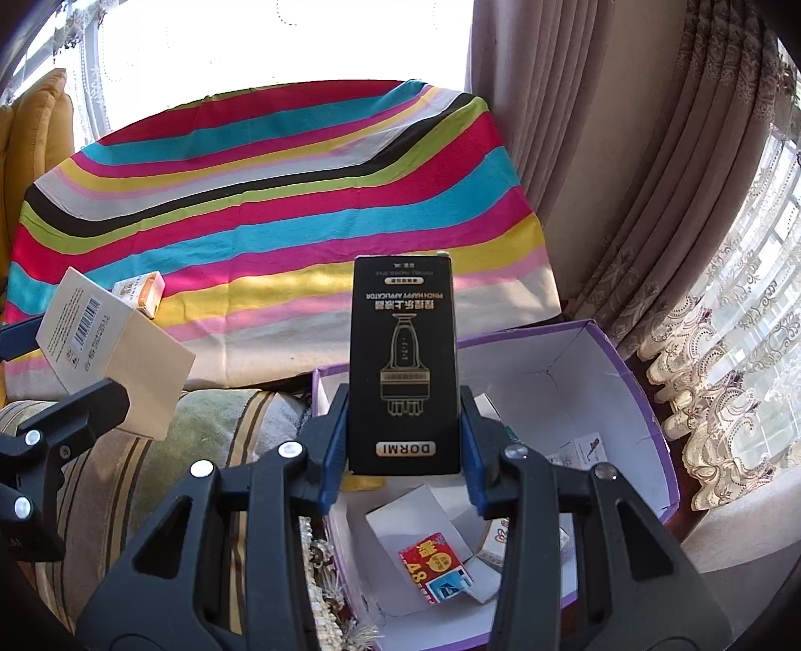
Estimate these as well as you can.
### To grasp the black DORMI box at [404, 392], what opening width is needed (millimeters)?
37 millimetres

### Which is the more faraway one, the striped cloth at [254, 197] or the black DORMI box at [404, 392]?
the striped cloth

